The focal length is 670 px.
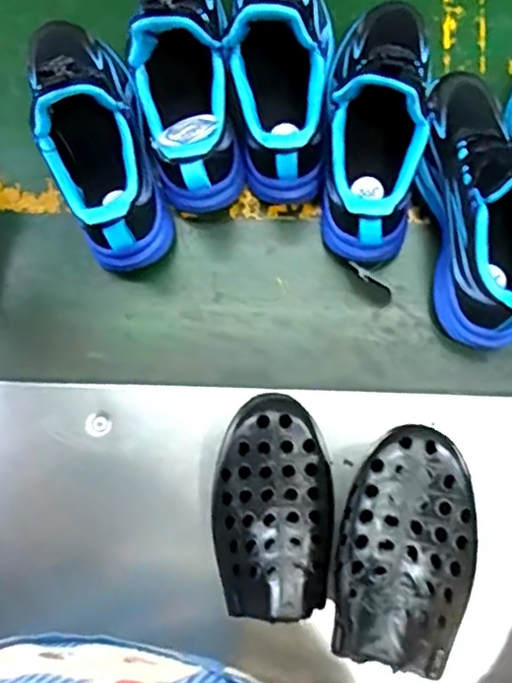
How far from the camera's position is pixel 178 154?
1.737 ft

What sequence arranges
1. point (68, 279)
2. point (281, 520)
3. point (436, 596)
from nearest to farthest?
1. point (436, 596)
2. point (281, 520)
3. point (68, 279)

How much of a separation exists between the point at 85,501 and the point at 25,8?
1.609 feet

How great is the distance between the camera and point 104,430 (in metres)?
0.575

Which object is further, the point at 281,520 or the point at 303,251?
the point at 303,251

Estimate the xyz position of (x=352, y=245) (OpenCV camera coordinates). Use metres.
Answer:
(0.081, -0.081, 0.568)

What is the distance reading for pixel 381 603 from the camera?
15.12 inches

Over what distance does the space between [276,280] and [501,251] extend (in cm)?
19.7

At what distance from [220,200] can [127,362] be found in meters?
0.167

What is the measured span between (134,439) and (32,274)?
0.188 metres

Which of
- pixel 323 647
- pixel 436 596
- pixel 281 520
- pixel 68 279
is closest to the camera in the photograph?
pixel 436 596

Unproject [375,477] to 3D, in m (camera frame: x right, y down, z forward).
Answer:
(0.076, 0.086, 0.424)

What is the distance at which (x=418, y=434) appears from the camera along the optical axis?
42.9 cm

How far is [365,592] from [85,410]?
0.290 meters

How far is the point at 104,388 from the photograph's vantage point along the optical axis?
57.9cm

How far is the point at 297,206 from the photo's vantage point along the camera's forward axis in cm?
62.2

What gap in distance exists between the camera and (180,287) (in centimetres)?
61.6

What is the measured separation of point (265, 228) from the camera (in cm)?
62.3

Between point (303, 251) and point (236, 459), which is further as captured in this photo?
point (303, 251)

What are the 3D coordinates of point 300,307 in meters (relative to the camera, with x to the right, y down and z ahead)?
(0.041, -0.031, 0.607)

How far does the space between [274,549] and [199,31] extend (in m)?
0.389

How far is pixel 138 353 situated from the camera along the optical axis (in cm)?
60.7

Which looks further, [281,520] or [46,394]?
[46,394]
